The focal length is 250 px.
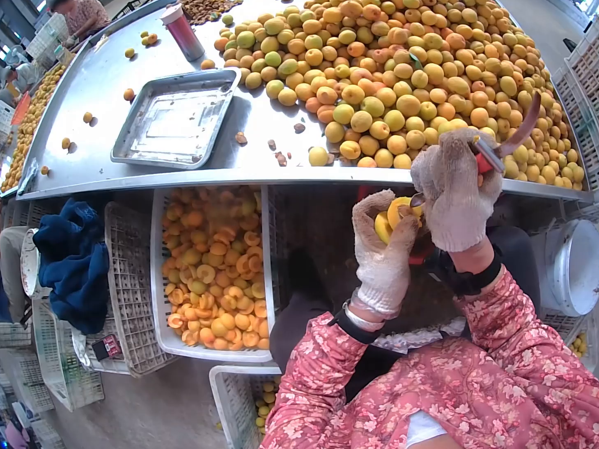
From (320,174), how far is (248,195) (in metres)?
0.282

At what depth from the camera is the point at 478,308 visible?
0.771 feet

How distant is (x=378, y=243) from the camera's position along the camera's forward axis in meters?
0.282

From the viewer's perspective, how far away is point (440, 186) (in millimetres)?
200

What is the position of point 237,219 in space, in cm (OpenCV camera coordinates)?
(-16.3, -1.3, 65.4)

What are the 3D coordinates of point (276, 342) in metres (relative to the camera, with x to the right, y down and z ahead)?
(-0.043, 0.205, 0.403)

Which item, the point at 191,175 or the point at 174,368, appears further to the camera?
the point at 174,368

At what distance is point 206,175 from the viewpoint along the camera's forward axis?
443mm

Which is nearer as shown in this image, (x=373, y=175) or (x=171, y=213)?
(x=373, y=175)

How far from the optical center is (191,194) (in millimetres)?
708

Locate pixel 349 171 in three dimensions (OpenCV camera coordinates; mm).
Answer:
(86, -92, 426)

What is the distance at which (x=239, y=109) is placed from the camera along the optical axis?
547 mm

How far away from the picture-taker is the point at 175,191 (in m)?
0.670

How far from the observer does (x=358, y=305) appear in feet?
0.954

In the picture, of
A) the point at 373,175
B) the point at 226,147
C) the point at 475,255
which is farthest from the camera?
the point at 226,147

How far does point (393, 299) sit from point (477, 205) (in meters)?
0.147

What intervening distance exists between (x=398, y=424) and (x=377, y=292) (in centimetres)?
15.9

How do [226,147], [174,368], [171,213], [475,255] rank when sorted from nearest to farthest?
1. [475,255]
2. [226,147]
3. [171,213]
4. [174,368]

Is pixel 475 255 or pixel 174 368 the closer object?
pixel 475 255

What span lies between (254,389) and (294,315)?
55.6 centimetres

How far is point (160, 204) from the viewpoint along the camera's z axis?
2.161 feet

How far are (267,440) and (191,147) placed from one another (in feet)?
1.818

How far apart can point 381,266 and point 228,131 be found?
0.441m
